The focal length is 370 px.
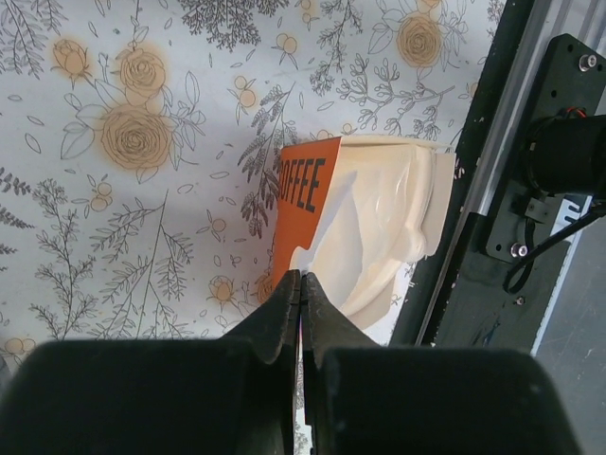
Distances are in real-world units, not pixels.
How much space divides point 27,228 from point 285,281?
19.3 centimetres

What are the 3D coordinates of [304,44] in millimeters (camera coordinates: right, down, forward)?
(0, -131, 258)

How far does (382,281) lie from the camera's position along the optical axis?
7.83 inches

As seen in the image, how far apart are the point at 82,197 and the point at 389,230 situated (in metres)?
0.19

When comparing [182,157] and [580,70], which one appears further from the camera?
[580,70]

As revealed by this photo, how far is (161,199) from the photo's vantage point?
0.25 metres

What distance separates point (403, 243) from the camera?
18.3cm

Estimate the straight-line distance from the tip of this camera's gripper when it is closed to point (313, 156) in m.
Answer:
0.06

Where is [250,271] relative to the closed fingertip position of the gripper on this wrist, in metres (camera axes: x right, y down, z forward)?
(-0.038, 0.011, 0.124)

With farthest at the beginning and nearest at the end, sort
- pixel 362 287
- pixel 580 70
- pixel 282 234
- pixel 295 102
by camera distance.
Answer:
pixel 580 70 > pixel 295 102 > pixel 282 234 > pixel 362 287

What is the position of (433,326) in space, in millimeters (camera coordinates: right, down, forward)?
(118, 88, 338)

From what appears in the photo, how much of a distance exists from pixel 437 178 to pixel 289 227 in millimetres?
81

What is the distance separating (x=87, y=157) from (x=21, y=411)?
23.8cm

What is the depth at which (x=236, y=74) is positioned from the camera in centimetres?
24.8

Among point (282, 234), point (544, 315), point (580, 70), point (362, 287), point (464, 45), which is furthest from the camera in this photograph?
point (544, 315)

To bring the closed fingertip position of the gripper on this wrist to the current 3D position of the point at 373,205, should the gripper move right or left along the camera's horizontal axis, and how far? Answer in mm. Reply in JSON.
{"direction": "right", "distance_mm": 34}

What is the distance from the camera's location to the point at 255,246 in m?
0.27

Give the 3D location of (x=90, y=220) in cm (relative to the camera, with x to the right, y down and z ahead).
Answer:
(-13.8, -0.7, 23.6)

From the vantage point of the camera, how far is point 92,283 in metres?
0.24

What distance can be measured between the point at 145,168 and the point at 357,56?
0.17 metres

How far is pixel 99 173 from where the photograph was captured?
9.18 inches

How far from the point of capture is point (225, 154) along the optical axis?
10.02 inches

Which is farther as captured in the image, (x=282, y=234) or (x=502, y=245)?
(x=502, y=245)

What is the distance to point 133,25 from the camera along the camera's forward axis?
0.23m

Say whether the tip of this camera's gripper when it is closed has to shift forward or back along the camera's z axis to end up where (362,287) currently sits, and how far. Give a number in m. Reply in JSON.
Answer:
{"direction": "forward", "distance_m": 0.046}

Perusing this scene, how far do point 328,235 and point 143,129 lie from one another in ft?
0.49

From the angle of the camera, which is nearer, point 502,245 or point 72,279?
point 72,279
